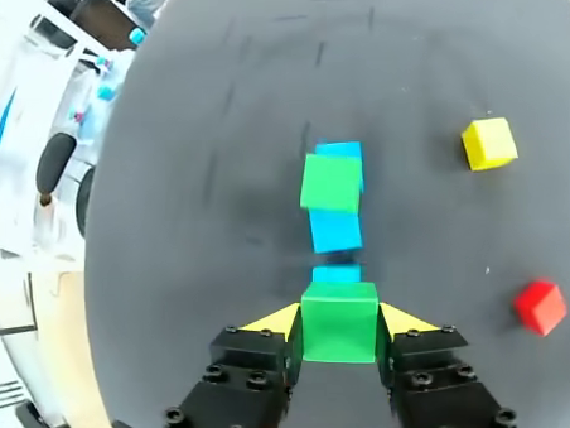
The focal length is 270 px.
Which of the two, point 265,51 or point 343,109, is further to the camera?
point 265,51

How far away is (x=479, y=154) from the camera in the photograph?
146 millimetres

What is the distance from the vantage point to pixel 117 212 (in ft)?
0.907

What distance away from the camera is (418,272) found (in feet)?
0.571

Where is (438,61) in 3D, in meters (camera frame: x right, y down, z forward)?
(0.133, -0.141, 0.182)

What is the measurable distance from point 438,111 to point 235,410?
23.0 cm

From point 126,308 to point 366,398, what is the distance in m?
0.270

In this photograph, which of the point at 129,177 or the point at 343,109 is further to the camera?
the point at 129,177

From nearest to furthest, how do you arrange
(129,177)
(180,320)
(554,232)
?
(554,232)
(180,320)
(129,177)

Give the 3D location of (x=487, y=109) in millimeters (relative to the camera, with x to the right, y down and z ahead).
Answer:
(169, -91, 165)

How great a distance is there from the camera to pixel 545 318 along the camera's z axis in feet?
0.361

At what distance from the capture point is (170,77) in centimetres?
27.7

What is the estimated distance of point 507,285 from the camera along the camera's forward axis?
148 millimetres

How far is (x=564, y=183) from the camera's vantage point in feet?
0.439

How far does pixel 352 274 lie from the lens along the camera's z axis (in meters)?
0.162

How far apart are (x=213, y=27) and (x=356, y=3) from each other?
7.00 inches

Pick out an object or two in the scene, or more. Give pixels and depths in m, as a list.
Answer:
- green cube (339,330): 0.099 m

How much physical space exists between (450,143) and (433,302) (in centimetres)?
12.6
